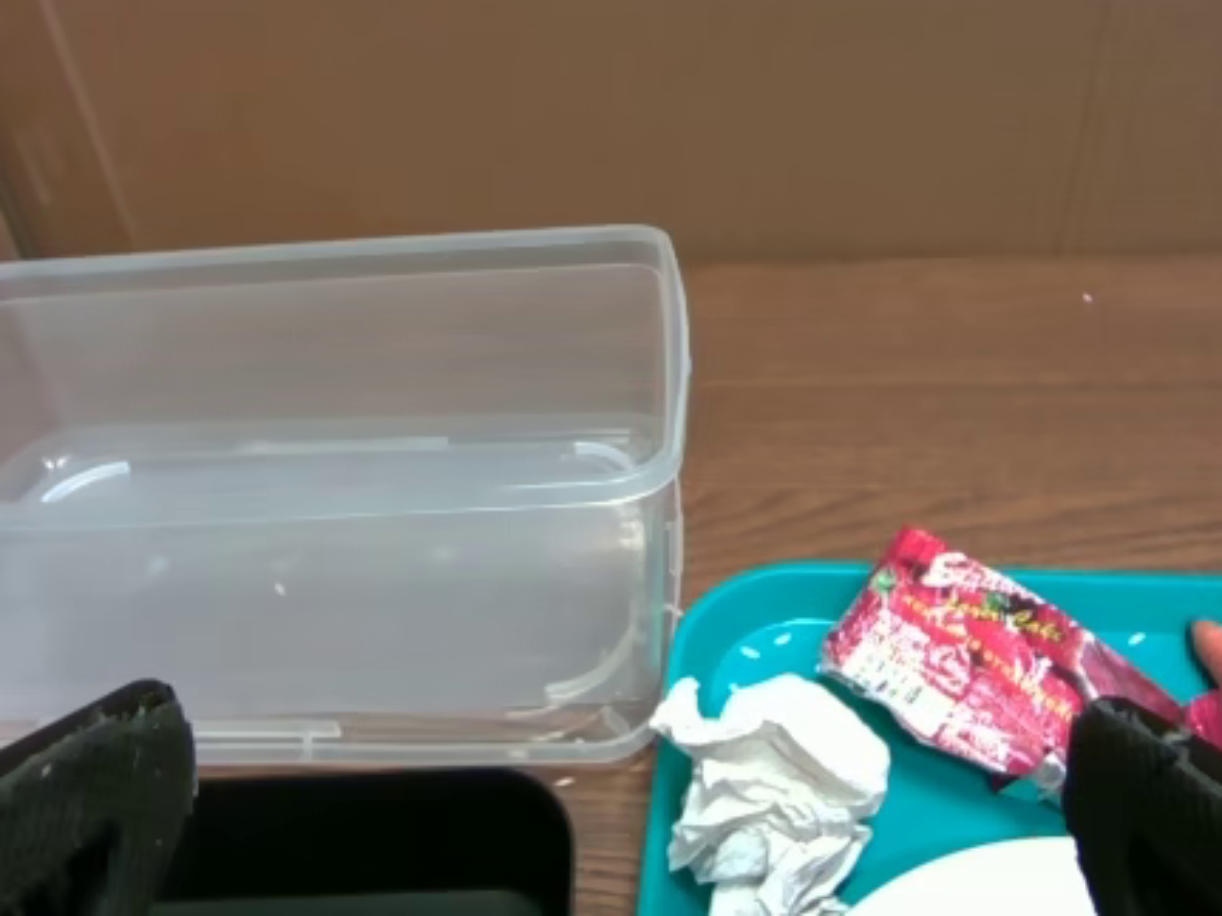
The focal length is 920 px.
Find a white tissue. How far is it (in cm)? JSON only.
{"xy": [789, 758], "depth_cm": 24.5}
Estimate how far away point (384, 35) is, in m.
0.577
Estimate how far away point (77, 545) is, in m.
0.258
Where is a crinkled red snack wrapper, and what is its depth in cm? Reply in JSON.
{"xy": [954, 645], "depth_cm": 29.2}
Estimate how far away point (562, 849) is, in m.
0.232
